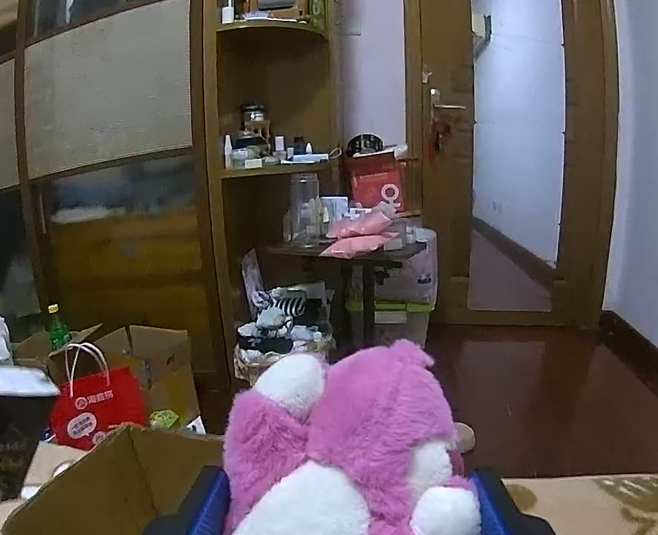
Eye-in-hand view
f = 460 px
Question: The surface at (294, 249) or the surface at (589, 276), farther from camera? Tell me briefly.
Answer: Looks like the surface at (589, 276).

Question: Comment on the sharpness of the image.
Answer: The image is somewhat soft and grainy, with fine details and small text hard to make out.

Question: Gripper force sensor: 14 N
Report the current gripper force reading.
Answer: 14 N

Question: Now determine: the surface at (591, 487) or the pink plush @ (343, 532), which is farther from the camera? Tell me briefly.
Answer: The surface at (591, 487).

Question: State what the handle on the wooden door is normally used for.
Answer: It is normally used to open and close the door.

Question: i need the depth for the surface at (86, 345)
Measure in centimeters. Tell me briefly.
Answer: 89.7 cm or so.

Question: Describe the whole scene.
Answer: A pink and white plush toy is in the foreground between the blue and black jaws of a gripper, with cardboard boxes and a red bag to the left. Behind it is a cluttered room with a wooden cabinet, corner shelves, a small table and a wooden door over a shiny reddish-brown floor.

